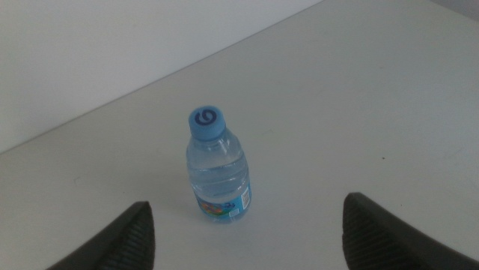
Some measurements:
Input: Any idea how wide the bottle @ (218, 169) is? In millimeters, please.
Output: 62 millimeters or so.
